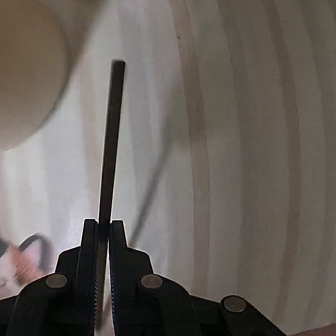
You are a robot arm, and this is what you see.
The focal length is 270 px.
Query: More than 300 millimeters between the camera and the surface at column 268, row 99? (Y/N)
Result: N.
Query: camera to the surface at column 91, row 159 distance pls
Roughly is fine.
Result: Approximately 21 centimeters.
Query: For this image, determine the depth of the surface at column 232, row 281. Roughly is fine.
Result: Approximately 21 centimeters.
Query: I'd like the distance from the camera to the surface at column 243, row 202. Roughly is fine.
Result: Approximately 21 centimeters.
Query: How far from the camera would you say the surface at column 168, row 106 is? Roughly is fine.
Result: Approximately 20 centimeters.
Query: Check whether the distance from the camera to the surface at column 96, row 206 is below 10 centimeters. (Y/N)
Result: N.
